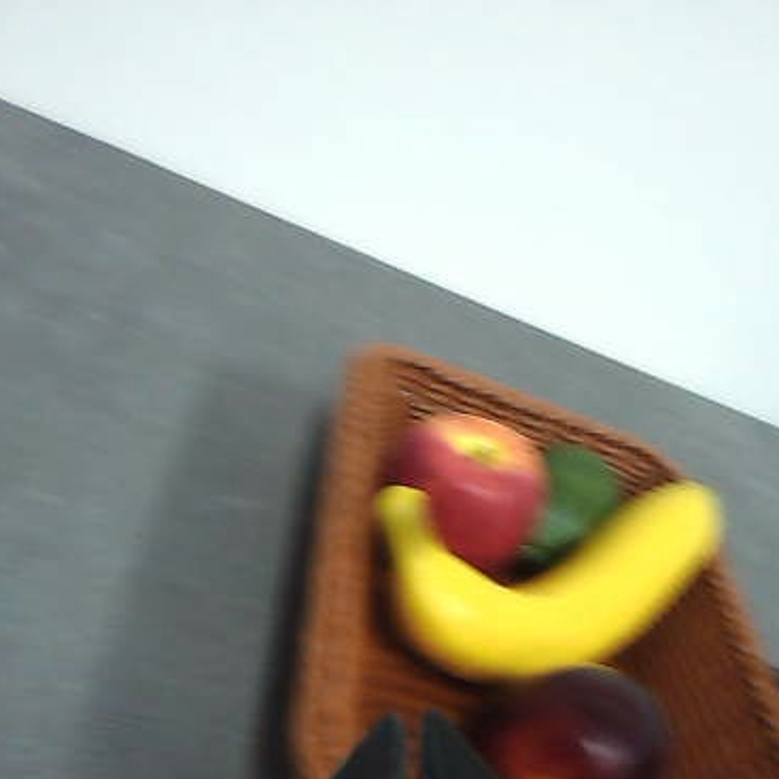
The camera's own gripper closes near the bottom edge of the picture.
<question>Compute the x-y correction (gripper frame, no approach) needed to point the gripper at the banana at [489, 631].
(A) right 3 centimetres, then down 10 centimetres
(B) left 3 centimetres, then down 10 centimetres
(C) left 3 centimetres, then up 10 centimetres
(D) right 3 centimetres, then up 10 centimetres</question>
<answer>(A) right 3 centimetres, then down 10 centimetres</answer>
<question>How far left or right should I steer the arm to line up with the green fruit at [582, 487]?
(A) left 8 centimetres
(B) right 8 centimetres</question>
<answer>(B) right 8 centimetres</answer>
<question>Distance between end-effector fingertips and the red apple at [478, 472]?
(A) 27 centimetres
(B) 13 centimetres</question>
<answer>(A) 27 centimetres</answer>
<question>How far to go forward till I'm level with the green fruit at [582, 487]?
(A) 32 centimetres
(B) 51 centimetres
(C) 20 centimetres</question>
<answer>(A) 32 centimetres</answer>
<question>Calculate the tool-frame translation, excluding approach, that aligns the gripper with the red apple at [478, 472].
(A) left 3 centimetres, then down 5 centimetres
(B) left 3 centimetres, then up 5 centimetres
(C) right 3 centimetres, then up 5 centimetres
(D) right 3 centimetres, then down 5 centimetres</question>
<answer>(D) right 3 centimetres, then down 5 centimetres</answer>
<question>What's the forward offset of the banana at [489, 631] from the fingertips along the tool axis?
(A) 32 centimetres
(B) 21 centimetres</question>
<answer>(B) 21 centimetres</answer>
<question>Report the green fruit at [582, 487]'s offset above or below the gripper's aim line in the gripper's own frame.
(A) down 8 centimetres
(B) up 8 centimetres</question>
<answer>(A) down 8 centimetres</answer>
